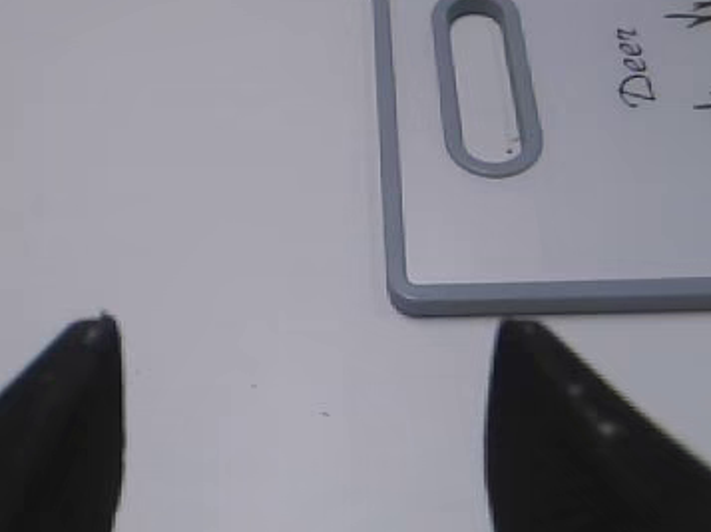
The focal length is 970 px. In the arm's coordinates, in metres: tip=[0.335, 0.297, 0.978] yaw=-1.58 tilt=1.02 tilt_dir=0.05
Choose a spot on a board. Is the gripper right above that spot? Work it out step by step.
Board: at (598, 269)
Where the gripper would land: below the picture
Offset right in the picture ~ 0.097 m
Offset up in the picture ~ 0.138 m
Picture right, in the arm's axes = (cos(yaw), sin(yaw)) = (cos(-1.58), sin(-1.58)) = (-0.009, -1.000)
Picture up, in the arm's axes = (-sin(yaw), cos(yaw)) = (1.000, -0.009)
Move = offset right * picture right + offset up * picture up = 0.097 * (-0.009, -1.000) + 0.138 * (1.000, -0.009) = (0.137, -0.098) m
Target = tip + move = (0.335, 0.297) + (0.137, -0.098) = (0.472, 0.199) m
Distance to move = sqrt(0.137**2 + (-0.098)**2) = 0.168 m
Lined up (within 0.02 m)? 0.168 >= 0.02, so no
